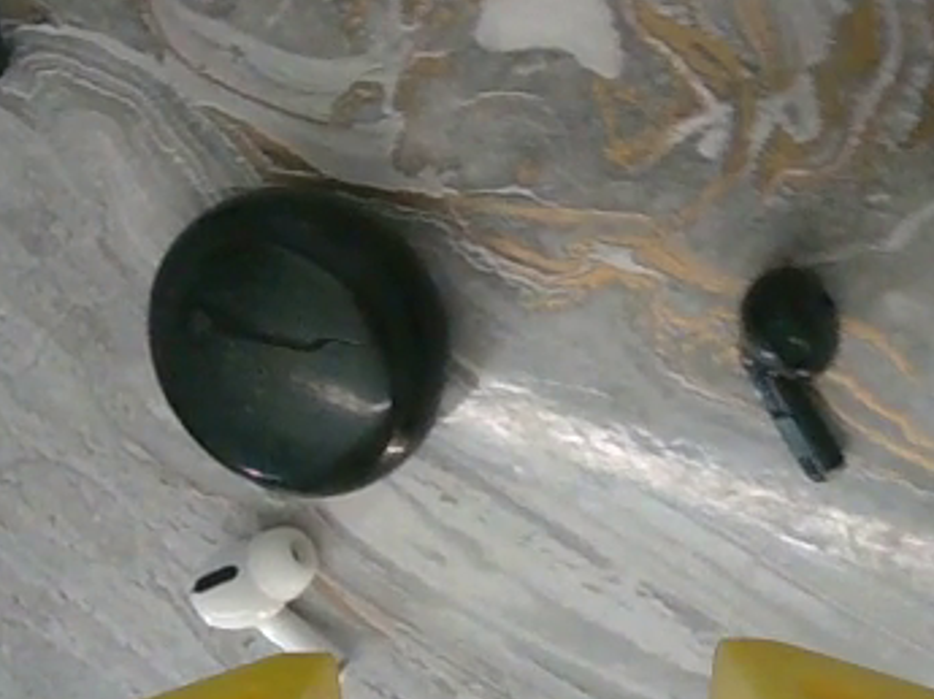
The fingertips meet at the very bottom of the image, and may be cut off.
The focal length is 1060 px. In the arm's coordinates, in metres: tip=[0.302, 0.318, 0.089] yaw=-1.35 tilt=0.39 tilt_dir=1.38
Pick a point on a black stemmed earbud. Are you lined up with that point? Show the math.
Black stemmed earbud: pixel (791, 329)
Where the gripper would land: (693, 401)
Offset right in the picture ≈ 0.015 m
Offset up in the picture ≈ 0.016 m
Picture right, in the arm's axes = (cos(yaw), sin(yaw)) = (cos(-1.35), sin(-1.35)) = (0.219, -0.976)
Picture up, in the arm's axes = (-sin(yaw), cos(yaw)) = (0.976, 0.219)
Move = offset right × picture right + offset up × picture up = 0.015 × (0.219, -0.976) + 0.016 × (0.976, 0.219) = (0.019, -0.011) m
Goal = tip + move = (0.302, 0.318) + (0.019, -0.011) = (0.321, 0.307) m
Length of the move = √(0.019² + (-0.011)²) = 0.022 m
Lined up (within 0.02 m)? 0.022 ≥ 0.02, so no
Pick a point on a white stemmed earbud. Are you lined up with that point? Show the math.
White stemmed earbud: pixel (250, 591)
Where the gripper would land: (693, 401)
Offset right in the picture ≈ -0.074 m
Offset up in the picture ≈ -0.041 m
Picture right, in the arm's axes = (cos(yaw), sin(yaw)) = (cos(-1.35), sin(-1.35)) = (0.219, -0.976)
Picture up, in the arm's axes = (-sin(yaw), cos(yaw)) = (0.976, 0.219)
Move = offset right × picture right + offset up × picture up = -0.074 × (0.219, -0.976) + (-0.041) × (0.976, 0.219) = (-0.056, 0.063) m
Goal = tip + move = (0.302, 0.318) + (-0.056, 0.063) = (0.246, 0.381) m
Length of the move = √((-0.056)² + 0.063²) = 0.084 m
Lined up (within 0.02 m)? 0.084 ≥ 0.02, so no
